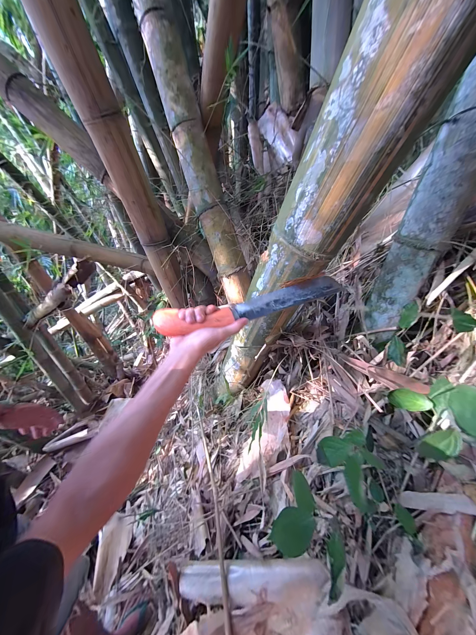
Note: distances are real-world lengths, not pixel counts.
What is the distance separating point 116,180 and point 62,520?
1023 millimetres

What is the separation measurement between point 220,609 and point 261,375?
0.552 metres

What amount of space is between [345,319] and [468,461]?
15.37 inches

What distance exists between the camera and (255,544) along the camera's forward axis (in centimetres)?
53.0

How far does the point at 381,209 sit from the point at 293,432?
34.58 inches

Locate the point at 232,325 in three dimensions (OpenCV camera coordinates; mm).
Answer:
(-9, 15, 377)

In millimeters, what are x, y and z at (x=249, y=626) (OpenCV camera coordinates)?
(25, 657, 439)

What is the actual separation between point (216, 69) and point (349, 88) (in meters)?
0.884

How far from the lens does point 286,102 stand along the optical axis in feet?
3.466

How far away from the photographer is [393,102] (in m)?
0.234

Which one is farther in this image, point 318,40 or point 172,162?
point 172,162

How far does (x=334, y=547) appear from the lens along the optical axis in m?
0.347

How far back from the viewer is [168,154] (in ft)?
4.539

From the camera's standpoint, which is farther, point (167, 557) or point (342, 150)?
point (167, 557)

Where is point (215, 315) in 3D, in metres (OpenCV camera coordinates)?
(-0.042, -0.004, 0.386)

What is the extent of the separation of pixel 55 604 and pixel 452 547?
57.0cm

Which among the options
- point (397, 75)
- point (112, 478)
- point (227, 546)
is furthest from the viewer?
point (227, 546)

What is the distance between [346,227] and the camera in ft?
1.143

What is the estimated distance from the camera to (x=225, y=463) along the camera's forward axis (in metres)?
0.784

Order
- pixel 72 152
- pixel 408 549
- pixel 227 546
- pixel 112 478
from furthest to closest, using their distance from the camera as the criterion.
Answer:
pixel 72 152
pixel 227 546
pixel 408 549
pixel 112 478

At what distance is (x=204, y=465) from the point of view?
826mm

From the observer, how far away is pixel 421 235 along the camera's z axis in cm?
44.8

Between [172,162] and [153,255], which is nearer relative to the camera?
[153,255]
